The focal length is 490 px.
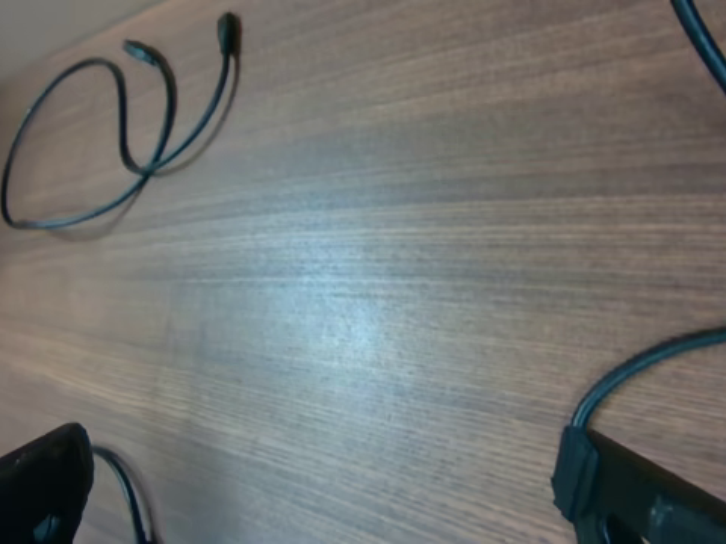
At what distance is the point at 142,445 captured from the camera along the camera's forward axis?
0.34 m

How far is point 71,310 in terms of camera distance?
1.396ft

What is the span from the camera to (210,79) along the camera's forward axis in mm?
393

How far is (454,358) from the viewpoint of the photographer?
23.6 cm

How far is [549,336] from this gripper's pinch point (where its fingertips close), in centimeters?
15.0

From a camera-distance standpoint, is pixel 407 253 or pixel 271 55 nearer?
pixel 407 253

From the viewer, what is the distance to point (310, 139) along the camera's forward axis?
318 mm

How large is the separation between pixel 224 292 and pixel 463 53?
20.8cm

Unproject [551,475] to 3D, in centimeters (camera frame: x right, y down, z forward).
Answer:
(7.6, 8.3, 20.5)

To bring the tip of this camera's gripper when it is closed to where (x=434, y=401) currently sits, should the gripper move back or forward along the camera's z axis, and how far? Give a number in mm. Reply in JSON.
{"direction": "forward", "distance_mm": 142}

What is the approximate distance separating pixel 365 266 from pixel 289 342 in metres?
0.07

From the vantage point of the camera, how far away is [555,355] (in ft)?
0.70

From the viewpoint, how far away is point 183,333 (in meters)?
0.34

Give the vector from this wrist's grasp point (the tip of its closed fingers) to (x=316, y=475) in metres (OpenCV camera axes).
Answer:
(-0.018, 0.074, 0.165)

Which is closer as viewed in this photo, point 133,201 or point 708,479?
point 708,479

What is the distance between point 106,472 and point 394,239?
0.908 feet

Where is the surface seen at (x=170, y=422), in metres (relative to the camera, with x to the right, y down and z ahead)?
(-0.132, 0.103, 0.326)

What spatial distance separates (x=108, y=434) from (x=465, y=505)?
0.28m

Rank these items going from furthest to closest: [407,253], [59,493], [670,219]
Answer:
[407,253] → [670,219] → [59,493]

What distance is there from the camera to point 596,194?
221mm

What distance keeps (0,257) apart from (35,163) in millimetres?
115

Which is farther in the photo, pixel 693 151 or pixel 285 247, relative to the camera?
pixel 285 247

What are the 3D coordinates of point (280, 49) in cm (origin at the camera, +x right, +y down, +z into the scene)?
(-6.1, -16.4, 35.6)

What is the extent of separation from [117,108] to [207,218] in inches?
8.29

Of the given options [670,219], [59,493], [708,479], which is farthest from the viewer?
[670,219]

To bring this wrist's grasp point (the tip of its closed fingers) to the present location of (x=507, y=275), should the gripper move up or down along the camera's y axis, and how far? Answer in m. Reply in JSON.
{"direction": "up", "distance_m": 0.033}

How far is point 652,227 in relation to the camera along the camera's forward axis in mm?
207
